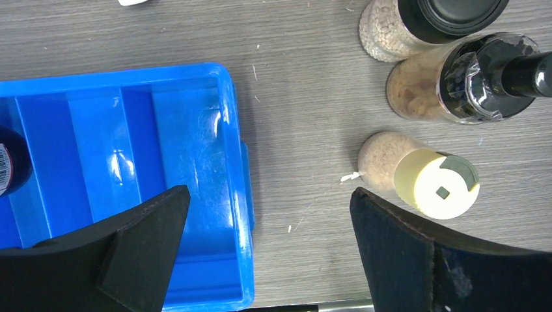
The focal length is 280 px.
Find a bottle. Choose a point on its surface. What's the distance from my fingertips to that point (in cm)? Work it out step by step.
Where the fingertips would meet: at (266, 193), depth ≈ 14.9 cm
Bottle: at (431, 178), depth ≈ 19.4 cm
Ahead = object depth - fingertip depth = 19.4 - 14.9 = 4.5 cm
Right of the fingertips ≈ 11.3 cm
Down from the fingertips ≈ -0.5 cm
Distance = √(ahead² + right² + down²) = √(4.5² + 11.3² + (-0.5)²) = 12.2 cm
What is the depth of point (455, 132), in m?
0.297
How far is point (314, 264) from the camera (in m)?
0.321
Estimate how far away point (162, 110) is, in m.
0.283
